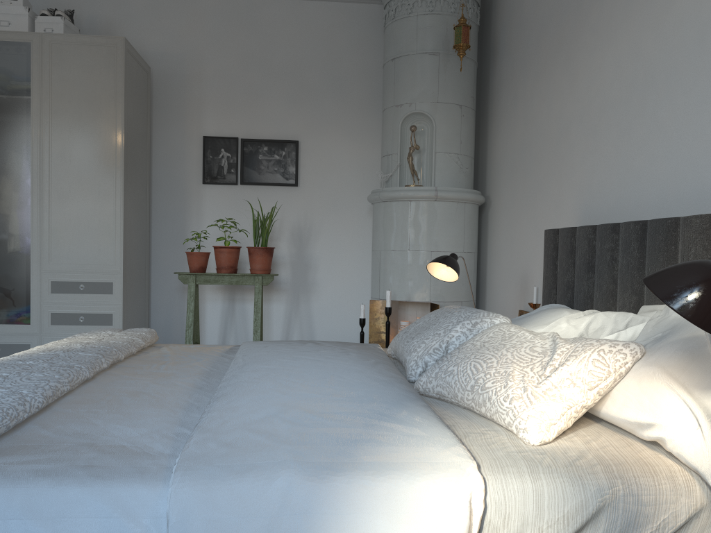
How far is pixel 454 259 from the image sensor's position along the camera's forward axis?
2.83m

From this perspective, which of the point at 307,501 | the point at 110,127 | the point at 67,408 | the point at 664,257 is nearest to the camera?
the point at 307,501

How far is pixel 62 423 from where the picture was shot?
130 cm

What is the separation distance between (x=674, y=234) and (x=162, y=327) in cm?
359

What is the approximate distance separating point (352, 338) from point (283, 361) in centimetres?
287

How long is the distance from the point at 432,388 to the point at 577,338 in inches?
15.5

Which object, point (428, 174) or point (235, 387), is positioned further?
point (428, 174)

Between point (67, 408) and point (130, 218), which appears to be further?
point (130, 218)

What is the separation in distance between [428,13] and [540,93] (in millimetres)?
1021

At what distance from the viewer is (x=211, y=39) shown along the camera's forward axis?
441 centimetres

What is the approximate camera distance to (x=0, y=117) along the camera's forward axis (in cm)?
626

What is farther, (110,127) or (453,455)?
(110,127)

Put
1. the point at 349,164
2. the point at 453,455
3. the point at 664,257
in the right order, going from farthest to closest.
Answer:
the point at 349,164 → the point at 664,257 → the point at 453,455

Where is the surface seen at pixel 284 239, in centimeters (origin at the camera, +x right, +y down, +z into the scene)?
(-52, -28, 451)

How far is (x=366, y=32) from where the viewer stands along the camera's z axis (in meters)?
4.50

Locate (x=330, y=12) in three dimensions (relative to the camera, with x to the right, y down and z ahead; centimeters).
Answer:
(-18, -193, 447)

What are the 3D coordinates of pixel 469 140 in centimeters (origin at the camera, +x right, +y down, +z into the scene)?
(74, -88, 397)

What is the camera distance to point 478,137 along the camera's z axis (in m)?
4.42

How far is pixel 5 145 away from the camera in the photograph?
6121 mm

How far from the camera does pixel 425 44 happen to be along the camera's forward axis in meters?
3.83

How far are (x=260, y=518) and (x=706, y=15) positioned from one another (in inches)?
76.6

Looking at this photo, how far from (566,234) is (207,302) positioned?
2799 millimetres

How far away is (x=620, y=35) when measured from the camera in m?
2.43
